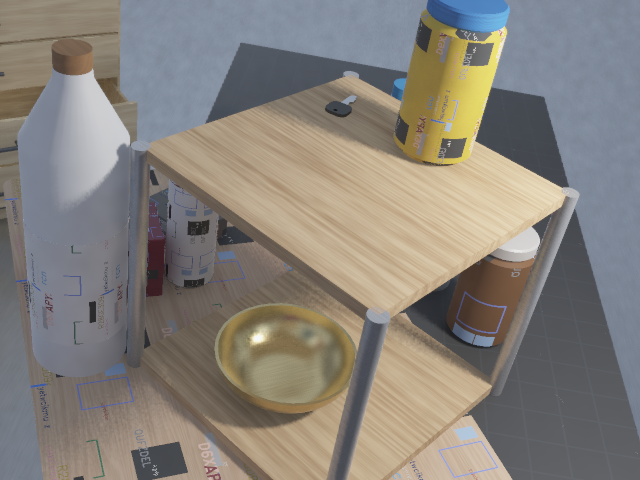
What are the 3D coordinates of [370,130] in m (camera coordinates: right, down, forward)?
(0.045, -0.097, 0.748)

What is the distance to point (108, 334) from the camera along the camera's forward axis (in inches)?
30.43

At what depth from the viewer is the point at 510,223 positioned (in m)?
0.66

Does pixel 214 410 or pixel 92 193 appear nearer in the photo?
pixel 92 193

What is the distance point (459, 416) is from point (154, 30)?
301.2cm

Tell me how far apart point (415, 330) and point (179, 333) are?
248 mm

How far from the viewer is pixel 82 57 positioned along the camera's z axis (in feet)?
2.07

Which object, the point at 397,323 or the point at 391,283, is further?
the point at 397,323

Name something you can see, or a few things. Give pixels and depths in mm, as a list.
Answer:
- jar (450, 79): 661 mm
- bottle (75, 218): 679 mm

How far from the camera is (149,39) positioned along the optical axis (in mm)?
3434

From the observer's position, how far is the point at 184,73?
323.5 cm

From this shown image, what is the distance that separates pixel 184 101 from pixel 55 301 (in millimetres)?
2405

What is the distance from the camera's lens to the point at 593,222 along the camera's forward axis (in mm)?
2804

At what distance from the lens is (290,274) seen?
0.94 metres

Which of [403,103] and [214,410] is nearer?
[403,103]

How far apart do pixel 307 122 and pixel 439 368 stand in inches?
11.41

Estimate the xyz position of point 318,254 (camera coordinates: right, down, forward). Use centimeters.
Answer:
(-0.1, 1.0, 59.0)

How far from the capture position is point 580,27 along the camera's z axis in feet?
14.16
